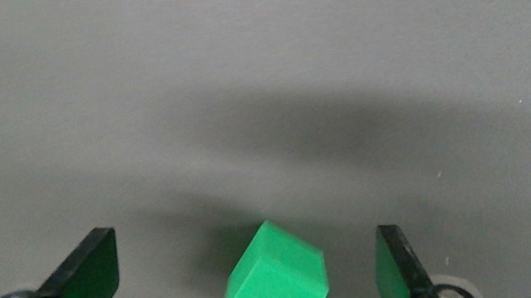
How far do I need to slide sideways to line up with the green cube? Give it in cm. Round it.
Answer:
1 right
